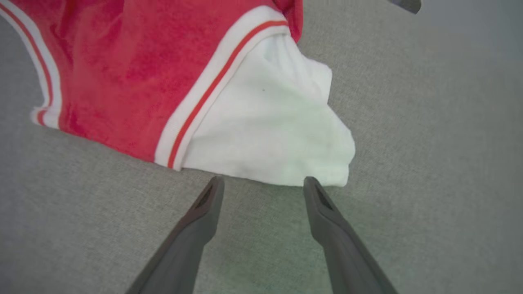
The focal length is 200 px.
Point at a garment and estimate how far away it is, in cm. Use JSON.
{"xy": [123, 61], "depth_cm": 12.5}
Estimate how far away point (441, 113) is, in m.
0.185
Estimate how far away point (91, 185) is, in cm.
13.1
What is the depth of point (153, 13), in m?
0.119
